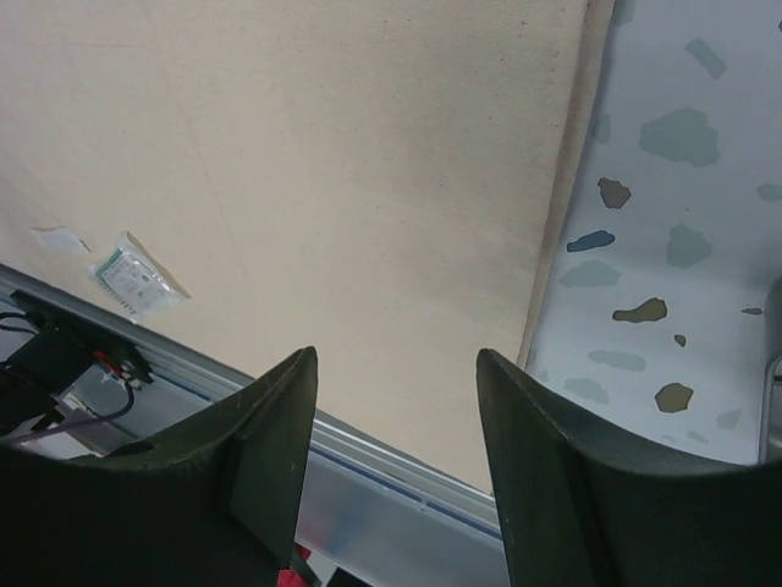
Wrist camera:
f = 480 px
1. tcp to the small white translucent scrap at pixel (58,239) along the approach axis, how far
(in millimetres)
193
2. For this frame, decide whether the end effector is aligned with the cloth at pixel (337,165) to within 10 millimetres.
no
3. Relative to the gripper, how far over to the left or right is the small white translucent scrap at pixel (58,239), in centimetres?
left: 26.7
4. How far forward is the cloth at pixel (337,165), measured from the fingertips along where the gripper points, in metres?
0.071
